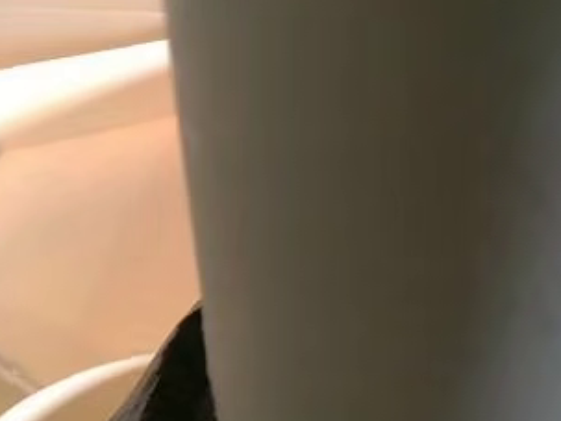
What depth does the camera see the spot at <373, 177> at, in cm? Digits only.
4.9

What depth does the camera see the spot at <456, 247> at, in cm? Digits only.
4.8

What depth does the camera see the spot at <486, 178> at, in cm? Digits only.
4.6

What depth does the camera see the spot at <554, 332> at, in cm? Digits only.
4.9

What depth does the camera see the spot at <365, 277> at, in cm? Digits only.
5.2

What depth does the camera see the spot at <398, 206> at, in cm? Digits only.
4.9

